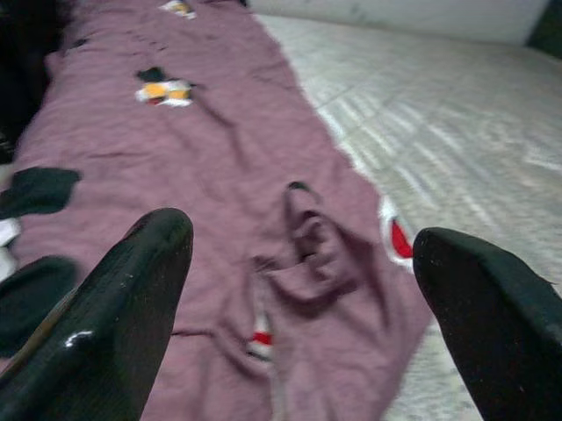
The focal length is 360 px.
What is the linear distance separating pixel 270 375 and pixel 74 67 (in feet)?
2.127

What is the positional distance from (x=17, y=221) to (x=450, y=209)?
1.673 ft

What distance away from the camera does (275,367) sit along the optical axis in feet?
0.675

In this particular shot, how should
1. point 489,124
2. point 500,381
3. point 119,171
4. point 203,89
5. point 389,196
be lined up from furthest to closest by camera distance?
1. point 489,124
2. point 203,89
3. point 389,196
4. point 119,171
5. point 500,381

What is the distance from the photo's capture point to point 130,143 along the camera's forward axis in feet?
1.521

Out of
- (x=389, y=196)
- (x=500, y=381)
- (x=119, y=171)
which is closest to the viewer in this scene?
(x=500, y=381)

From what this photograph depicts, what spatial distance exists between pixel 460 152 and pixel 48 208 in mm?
631

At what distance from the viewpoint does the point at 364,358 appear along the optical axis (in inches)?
8.79

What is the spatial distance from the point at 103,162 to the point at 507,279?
0.445 metres

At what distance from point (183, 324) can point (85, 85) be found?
486 millimetres

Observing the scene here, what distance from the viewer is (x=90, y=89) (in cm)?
56.3

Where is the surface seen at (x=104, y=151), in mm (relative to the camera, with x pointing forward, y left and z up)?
(443, 225, 74)

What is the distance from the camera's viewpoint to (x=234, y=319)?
23.7 cm

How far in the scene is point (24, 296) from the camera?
0.857ft

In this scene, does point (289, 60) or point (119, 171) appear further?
point (289, 60)

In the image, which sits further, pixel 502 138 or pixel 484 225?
pixel 502 138

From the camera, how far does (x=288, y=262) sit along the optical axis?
0.802ft

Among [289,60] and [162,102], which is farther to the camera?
[289,60]

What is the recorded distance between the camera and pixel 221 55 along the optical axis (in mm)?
757

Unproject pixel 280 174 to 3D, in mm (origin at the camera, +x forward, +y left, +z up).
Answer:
(431, 4, 43)

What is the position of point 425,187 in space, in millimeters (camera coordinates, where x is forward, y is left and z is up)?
(529, -211, 34)

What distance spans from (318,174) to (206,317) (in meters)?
0.237

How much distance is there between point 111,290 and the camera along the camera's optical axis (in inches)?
2.42
